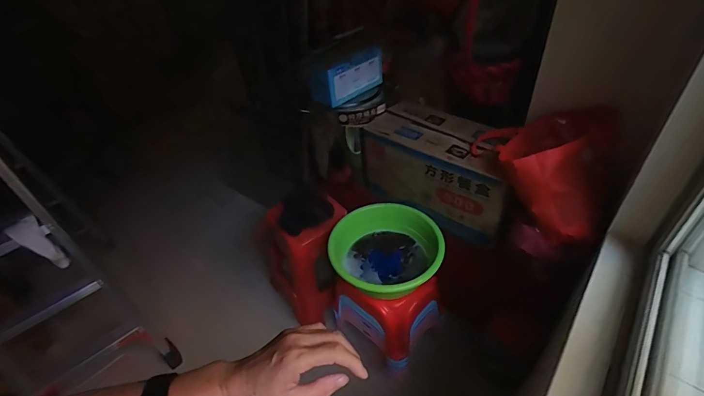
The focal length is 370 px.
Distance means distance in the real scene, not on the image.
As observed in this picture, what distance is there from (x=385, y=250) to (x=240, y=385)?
0.938 metres

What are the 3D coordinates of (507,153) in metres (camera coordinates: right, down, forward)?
(0.410, -0.117, 0.980)

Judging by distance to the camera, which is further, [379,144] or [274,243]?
[274,243]

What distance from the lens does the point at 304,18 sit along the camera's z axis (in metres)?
1.454

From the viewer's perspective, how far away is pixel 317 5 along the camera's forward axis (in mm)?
1429

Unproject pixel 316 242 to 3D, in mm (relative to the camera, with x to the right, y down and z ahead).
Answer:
(-124, 156, 1310)

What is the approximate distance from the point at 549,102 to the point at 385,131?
1.634 ft

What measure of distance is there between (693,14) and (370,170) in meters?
0.917

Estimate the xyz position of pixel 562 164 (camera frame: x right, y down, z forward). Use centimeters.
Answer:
(50.1, -7.9, 88.4)

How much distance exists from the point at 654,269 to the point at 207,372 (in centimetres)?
78.3

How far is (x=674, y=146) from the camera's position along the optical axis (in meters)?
0.668

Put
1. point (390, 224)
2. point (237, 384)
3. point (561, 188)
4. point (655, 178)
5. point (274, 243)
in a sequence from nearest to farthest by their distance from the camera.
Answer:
point (237, 384) → point (655, 178) → point (561, 188) → point (390, 224) → point (274, 243)

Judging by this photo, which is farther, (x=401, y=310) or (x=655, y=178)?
(x=401, y=310)

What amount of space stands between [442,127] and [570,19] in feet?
1.426

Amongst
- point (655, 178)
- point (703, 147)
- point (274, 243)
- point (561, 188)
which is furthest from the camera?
point (274, 243)

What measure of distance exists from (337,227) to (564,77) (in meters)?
0.819

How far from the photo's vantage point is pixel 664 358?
56.3 cm

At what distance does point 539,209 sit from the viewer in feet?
3.005

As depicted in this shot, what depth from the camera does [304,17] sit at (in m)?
1.454

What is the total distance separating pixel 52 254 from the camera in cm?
104.9

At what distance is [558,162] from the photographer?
881 millimetres

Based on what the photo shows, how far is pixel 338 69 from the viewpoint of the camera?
4.024 feet

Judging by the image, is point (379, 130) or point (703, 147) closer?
point (703, 147)
